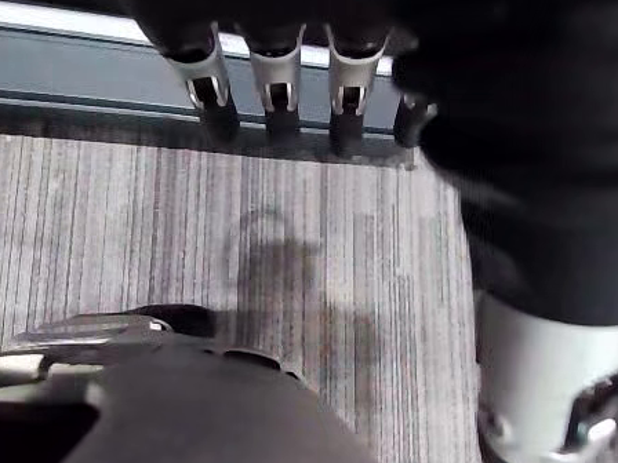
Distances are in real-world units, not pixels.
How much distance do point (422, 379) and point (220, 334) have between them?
0.967ft

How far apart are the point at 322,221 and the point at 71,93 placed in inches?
12.98

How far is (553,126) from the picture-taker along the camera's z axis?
0.06m

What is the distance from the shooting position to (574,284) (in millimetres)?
70

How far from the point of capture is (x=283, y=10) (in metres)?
0.09

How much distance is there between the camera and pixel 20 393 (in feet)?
0.43

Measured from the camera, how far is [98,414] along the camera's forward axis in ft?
0.39

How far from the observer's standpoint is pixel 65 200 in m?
0.56

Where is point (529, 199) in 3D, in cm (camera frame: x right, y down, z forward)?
(3.4, -0.5, 6.3)

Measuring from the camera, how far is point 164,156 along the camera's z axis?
587 millimetres

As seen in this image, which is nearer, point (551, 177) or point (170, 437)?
point (551, 177)

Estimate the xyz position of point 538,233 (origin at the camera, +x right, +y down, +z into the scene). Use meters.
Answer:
(0.038, 0.000, 0.067)

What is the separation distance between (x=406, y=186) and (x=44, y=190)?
491 millimetres

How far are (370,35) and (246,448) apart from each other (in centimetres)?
11.2

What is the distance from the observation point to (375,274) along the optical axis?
60.0cm

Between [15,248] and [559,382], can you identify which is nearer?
[559,382]

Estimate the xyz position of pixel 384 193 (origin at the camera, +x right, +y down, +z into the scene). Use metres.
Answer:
(0.113, -0.056, 0.620)

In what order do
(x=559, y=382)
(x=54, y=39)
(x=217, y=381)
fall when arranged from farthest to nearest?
(x=54, y=39)
(x=217, y=381)
(x=559, y=382)

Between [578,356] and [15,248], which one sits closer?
[578,356]

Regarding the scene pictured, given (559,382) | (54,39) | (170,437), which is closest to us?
(559,382)

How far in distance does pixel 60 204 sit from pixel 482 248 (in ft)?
1.96

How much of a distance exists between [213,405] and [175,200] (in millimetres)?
492

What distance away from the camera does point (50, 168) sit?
1.850ft
